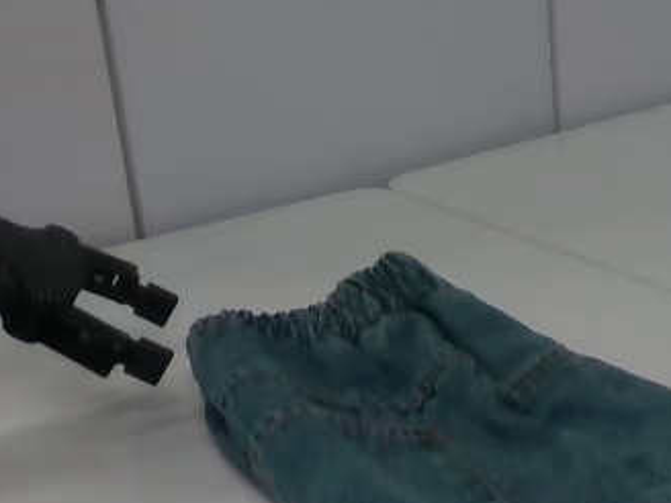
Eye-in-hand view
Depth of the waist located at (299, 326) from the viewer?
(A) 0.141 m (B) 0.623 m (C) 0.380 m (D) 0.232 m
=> (B)
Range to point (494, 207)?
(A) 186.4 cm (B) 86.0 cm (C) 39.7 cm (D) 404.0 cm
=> (B)
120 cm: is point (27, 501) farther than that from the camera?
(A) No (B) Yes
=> (A)
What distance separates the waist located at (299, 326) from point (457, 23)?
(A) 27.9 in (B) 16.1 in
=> (B)
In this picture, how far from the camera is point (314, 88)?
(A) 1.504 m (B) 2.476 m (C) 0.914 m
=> (C)
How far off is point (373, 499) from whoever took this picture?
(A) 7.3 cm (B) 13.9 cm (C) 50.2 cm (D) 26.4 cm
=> (C)
